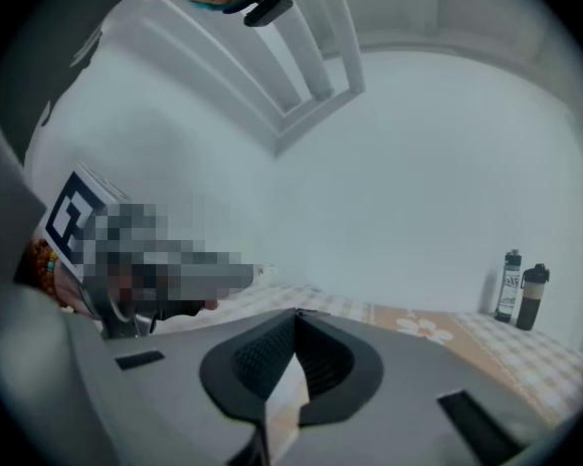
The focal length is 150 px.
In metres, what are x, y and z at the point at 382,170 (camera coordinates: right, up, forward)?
(0.396, 0.276, 0.573)

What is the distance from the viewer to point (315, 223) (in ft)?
2.280

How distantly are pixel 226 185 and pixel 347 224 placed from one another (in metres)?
0.533

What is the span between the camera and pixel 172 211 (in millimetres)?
404

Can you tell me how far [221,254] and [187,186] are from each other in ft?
0.946

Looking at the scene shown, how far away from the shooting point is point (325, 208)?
0.680 meters

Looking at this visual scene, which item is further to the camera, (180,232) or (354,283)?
(354,283)

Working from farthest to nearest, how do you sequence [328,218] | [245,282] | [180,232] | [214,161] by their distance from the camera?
[328,218] > [214,161] > [180,232] > [245,282]

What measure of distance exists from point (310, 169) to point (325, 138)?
0.648 ft

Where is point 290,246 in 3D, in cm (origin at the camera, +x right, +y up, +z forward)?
(-0.3, -6.7, 74.1)

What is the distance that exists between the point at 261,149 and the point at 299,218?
431 mm

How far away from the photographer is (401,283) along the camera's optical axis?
0.497m

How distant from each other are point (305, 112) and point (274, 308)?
1.056 m

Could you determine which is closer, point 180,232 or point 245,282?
point 245,282

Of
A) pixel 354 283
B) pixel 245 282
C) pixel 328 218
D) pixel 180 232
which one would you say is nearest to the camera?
pixel 245 282

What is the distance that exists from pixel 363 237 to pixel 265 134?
2.471 feet

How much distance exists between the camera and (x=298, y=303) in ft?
1.633

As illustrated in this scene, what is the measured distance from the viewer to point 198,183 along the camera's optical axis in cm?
47.6

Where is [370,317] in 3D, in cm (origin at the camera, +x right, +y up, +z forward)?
(25.1, -27.3, 41.3)

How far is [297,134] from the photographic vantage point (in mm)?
802

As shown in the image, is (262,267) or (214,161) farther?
(262,267)

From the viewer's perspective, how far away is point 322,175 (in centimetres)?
70.4

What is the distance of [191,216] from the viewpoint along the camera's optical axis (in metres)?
0.463
